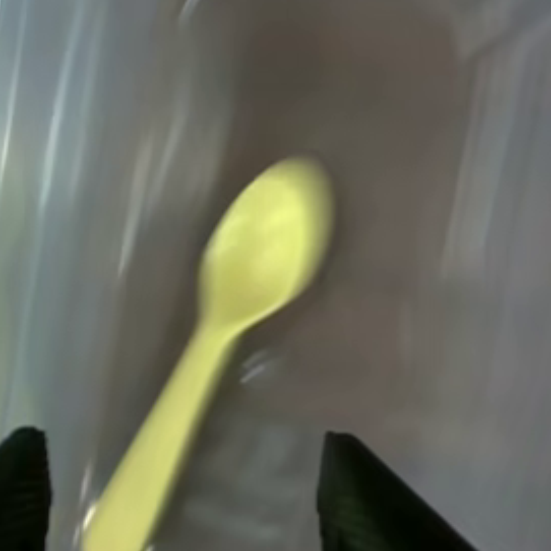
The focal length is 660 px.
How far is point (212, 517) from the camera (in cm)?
23.0
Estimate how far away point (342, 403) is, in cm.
21.7
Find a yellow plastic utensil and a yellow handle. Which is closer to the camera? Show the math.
Yellow plastic utensil: at (267, 242), depth ≈ 20.6 cm
Yellow handle: at (129, 509), depth ≈ 23.6 cm
Depths: 20.6 < 23.6
Closer: yellow plastic utensil
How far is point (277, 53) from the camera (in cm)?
21.8
